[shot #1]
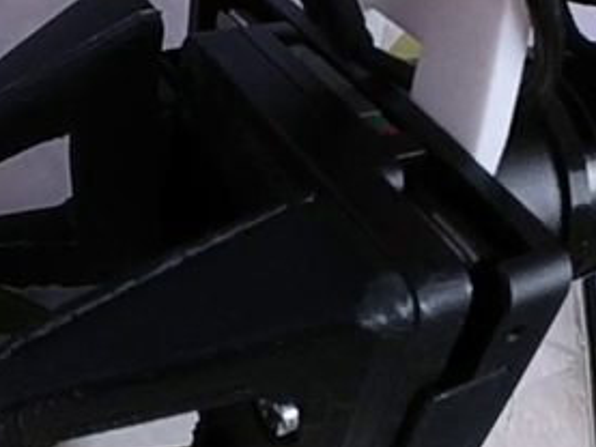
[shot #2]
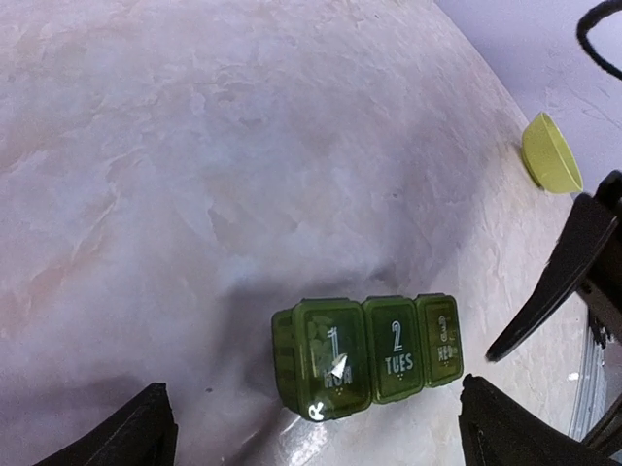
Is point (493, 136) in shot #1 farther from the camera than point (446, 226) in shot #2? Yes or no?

No

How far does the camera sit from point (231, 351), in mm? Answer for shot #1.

85

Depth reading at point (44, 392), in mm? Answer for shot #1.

84

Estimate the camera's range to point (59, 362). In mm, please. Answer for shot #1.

86

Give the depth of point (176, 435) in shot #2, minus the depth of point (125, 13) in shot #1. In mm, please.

-39

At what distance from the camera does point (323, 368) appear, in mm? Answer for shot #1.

88

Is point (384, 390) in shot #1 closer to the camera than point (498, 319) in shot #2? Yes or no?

Yes

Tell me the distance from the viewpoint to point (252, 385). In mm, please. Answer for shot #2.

115

